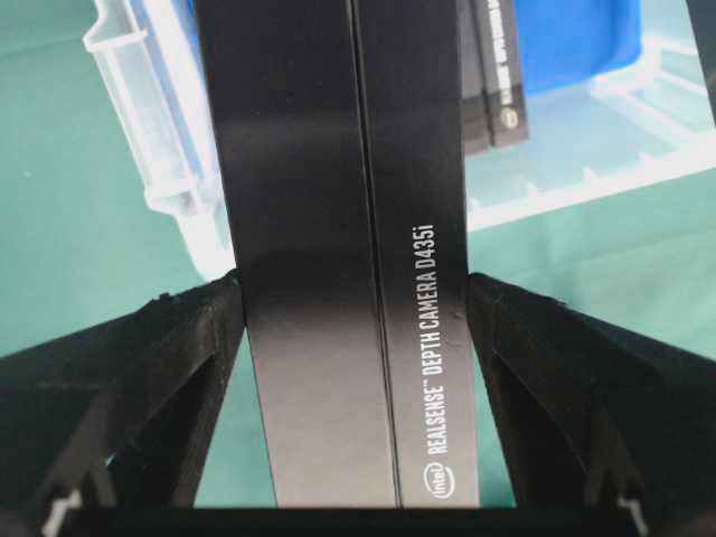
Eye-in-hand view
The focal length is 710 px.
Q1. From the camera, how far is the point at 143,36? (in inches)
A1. 12.3 in or so.

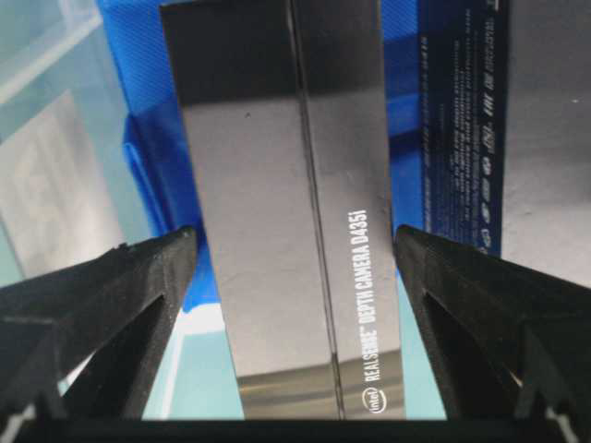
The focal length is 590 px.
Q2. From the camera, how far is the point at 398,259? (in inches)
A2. 6.3 in or so.

